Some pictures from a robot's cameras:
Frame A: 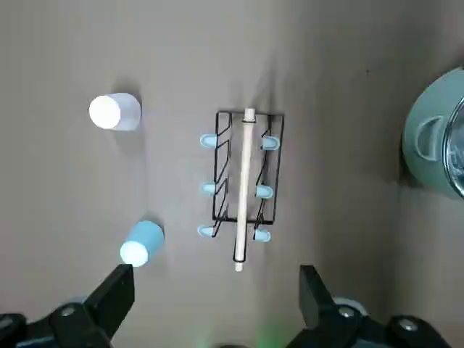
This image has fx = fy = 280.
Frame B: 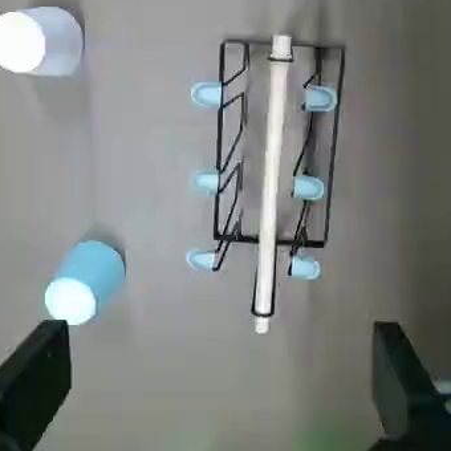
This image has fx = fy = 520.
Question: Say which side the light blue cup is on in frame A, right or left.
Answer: left

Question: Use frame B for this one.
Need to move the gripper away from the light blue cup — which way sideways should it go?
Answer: right

